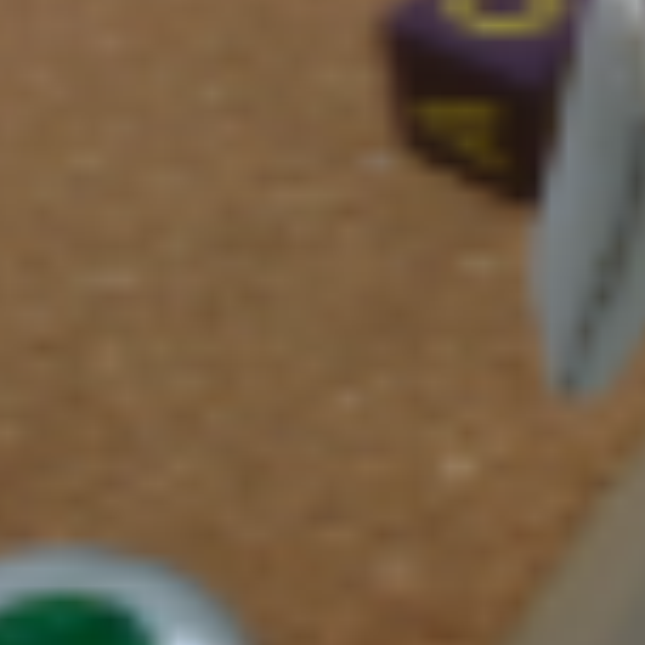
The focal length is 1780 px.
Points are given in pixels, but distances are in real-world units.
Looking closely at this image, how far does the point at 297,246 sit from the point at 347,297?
1.8cm

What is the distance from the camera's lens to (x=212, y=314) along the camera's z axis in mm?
352

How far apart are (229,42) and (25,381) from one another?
0.102 meters

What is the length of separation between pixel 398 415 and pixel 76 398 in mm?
63

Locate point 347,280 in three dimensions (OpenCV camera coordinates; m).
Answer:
(0.005, -0.008, 0.354)

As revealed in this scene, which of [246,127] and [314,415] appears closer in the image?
[314,415]

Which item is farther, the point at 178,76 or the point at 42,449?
the point at 178,76

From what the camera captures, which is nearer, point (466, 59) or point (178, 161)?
point (466, 59)

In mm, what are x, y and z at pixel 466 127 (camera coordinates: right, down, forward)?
(28, -38, 352)

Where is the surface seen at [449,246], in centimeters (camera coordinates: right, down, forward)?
(2.5, -1.5, 35.6)

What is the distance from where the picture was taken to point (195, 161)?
38.1cm

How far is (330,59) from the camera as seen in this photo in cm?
39.6

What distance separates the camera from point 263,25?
0.408 m

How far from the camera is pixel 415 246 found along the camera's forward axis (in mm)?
357

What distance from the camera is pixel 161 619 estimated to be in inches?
10.54

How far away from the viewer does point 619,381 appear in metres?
0.329

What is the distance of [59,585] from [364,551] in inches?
2.41

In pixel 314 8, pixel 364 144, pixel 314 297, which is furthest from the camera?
pixel 314 8

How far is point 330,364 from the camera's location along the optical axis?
340 mm

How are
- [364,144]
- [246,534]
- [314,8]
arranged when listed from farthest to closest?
[314,8] → [364,144] → [246,534]

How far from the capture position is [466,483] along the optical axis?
319mm

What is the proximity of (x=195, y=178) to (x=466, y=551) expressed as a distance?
111 mm

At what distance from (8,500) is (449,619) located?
0.086 meters
